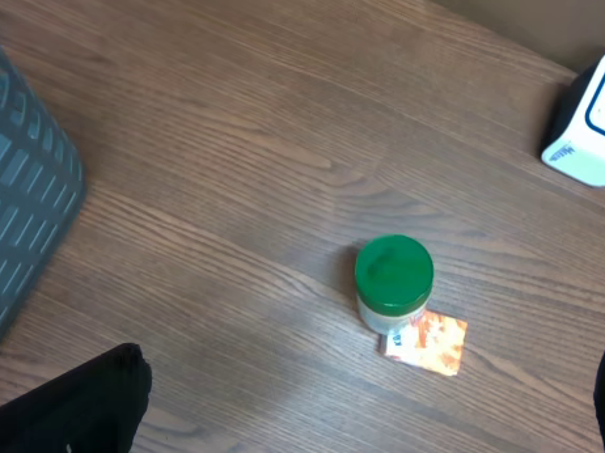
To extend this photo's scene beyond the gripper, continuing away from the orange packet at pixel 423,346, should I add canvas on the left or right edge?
left
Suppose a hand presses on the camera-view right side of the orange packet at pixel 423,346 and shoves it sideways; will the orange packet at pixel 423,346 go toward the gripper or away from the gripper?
toward the gripper
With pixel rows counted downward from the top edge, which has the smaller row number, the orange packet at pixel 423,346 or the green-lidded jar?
the green-lidded jar
